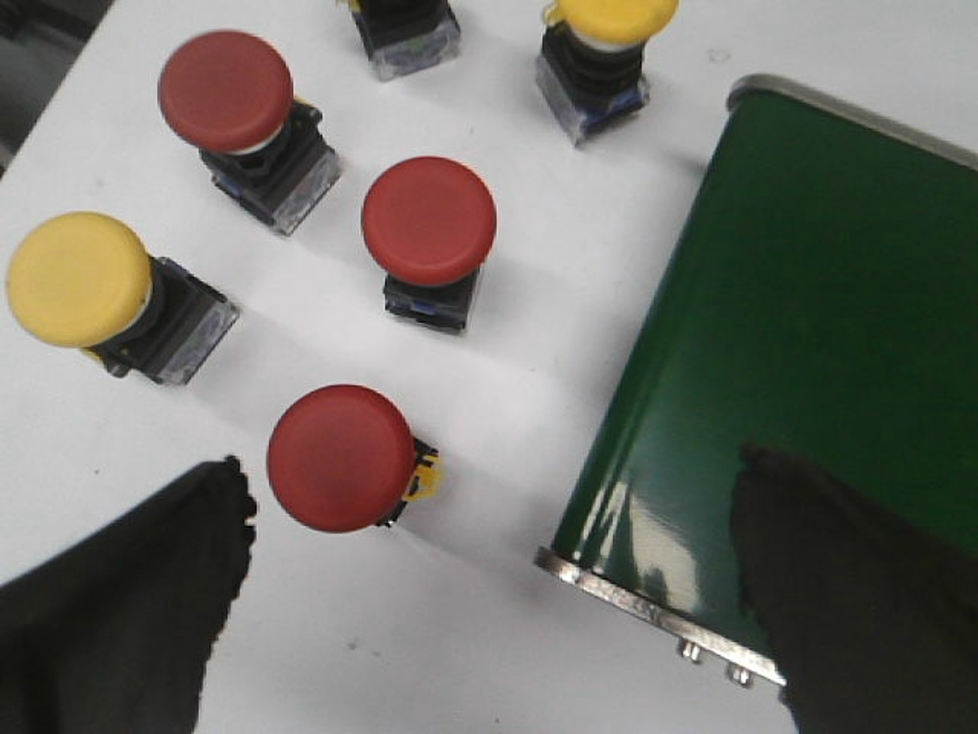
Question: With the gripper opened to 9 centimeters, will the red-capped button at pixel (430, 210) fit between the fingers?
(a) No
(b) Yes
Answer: b

